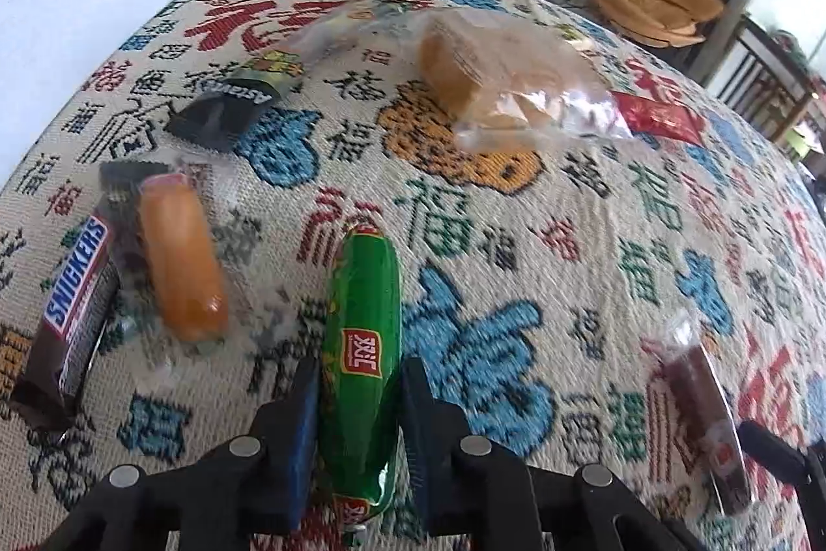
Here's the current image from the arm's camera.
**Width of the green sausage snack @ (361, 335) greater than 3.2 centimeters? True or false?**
False

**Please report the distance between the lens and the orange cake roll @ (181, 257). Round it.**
It's about 12 centimeters away.

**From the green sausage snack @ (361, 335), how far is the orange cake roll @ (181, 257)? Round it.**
Approximately 6 centimeters.

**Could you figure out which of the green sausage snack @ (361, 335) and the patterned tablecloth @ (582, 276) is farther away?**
The patterned tablecloth sits farther back.

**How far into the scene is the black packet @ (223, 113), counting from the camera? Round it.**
Close to 16 centimeters.

